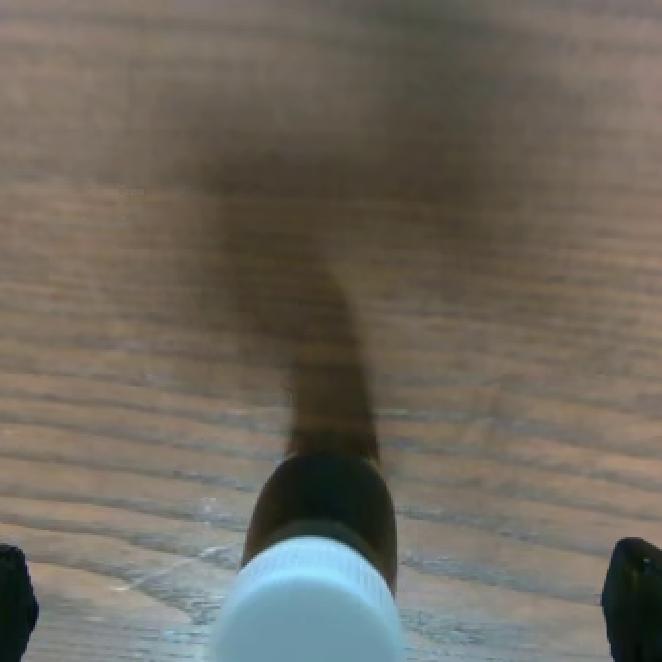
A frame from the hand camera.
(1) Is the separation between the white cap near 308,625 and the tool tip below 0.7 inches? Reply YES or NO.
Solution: YES
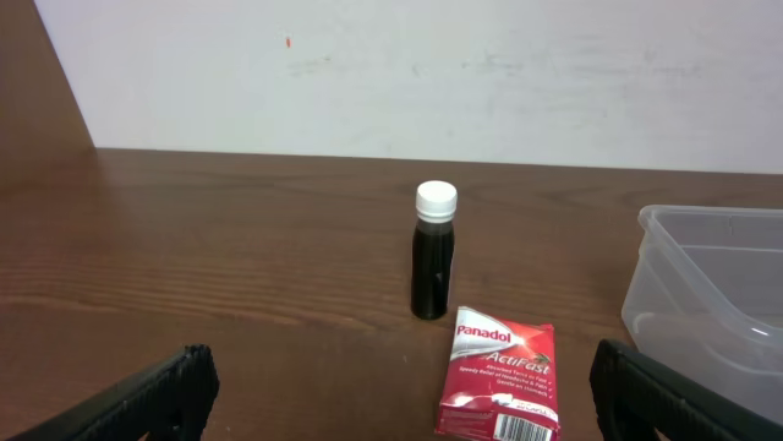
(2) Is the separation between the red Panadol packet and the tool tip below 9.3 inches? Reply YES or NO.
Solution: YES
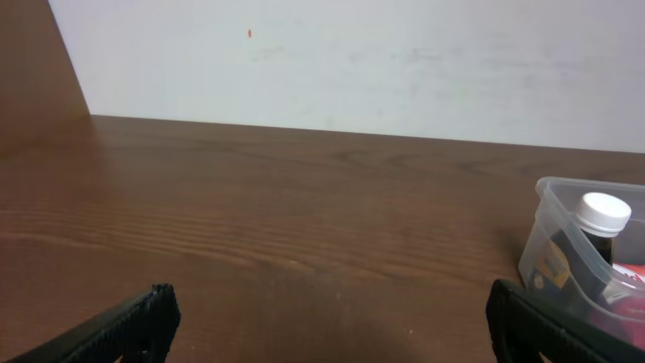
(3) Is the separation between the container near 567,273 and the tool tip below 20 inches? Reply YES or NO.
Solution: YES
